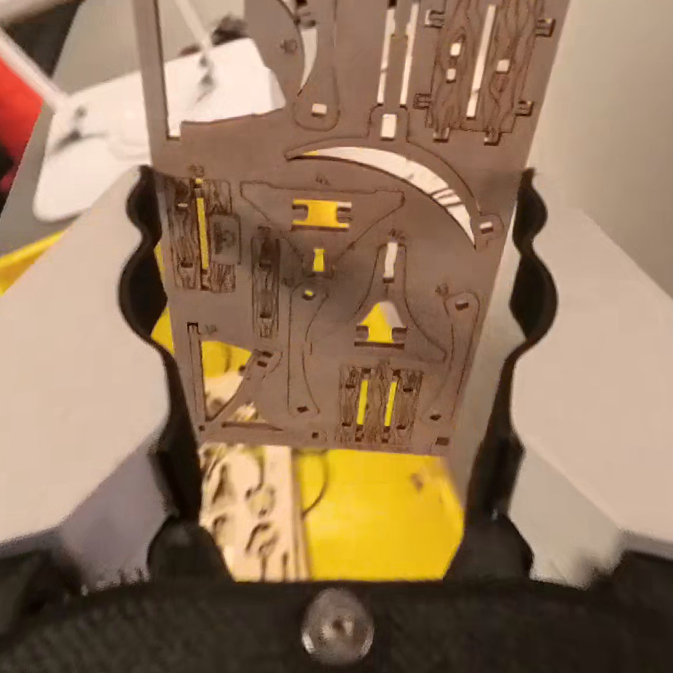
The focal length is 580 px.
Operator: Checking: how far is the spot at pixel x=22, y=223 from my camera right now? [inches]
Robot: 20.3 inches
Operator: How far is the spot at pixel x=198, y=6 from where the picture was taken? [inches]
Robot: 23.5 inches
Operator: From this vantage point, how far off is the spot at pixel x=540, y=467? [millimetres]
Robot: 72 millimetres
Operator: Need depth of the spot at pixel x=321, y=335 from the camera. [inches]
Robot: 6.7 inches
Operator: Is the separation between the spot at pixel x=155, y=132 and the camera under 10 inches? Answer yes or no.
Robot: yes
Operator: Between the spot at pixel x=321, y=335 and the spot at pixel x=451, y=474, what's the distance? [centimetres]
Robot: 19.8 centimetres
